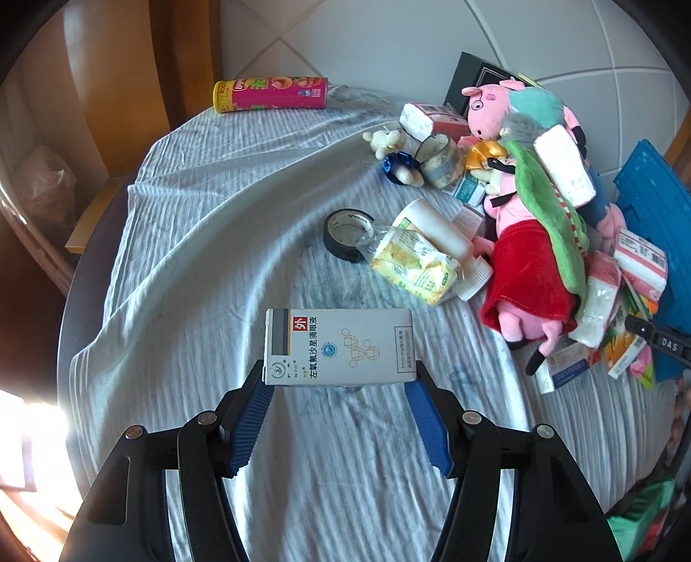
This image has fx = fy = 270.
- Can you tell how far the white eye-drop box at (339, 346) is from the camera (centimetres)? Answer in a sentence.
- Relative to the camera, the white eye-drop box at (339, 346) sits at a depth of 10.1 cm.
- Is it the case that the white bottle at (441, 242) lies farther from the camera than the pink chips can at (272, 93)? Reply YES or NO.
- NO
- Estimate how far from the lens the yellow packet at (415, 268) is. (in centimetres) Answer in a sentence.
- In camera coordinates, the yellow packet at (415, 268) has a depth of 22.3 cm.
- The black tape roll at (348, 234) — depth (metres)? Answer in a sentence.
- The black tape roll at (348, 234) is at a depth of 0.265 m.
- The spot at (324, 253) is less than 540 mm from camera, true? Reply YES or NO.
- YES
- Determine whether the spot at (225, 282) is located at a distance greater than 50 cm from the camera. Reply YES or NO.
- NO
